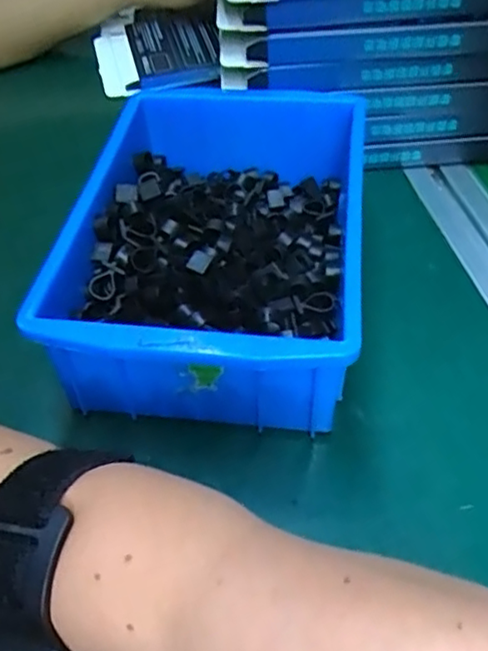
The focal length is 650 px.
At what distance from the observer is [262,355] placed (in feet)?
0.781

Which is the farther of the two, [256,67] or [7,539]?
[256,67]

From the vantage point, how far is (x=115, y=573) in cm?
16.6

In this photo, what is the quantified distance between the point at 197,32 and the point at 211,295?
0.374m

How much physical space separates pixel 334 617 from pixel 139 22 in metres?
0.592

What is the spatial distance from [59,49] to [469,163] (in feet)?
1.168

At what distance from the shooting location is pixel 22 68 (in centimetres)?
56.6

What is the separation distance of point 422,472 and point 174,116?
0.832 ft

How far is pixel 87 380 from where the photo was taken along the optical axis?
27.1 centimetres

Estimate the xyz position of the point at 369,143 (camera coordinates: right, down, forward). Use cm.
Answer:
(8.1, -11.7, 42.6)

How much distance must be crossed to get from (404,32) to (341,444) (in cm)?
24.7

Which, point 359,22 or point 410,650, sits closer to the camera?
point 410,650

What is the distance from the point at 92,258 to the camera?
0.311m

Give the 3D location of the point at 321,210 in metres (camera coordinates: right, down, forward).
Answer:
(0.042, -0.062, 0.355)

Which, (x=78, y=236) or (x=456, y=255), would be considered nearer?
(x=78, y=236)

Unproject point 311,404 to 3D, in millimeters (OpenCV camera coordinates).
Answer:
(28, 33, 270)

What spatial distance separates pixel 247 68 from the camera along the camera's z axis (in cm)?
39.8

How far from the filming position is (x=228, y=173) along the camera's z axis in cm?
40.0

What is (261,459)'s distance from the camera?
0.283m

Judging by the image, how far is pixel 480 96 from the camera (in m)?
0.411

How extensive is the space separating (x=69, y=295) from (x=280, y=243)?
0.355 feet

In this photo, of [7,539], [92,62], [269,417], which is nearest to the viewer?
[7,539]

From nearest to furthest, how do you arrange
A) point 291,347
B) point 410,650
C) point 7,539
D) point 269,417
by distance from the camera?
point 410,650, point 7,539, point 291,347, point 269,417
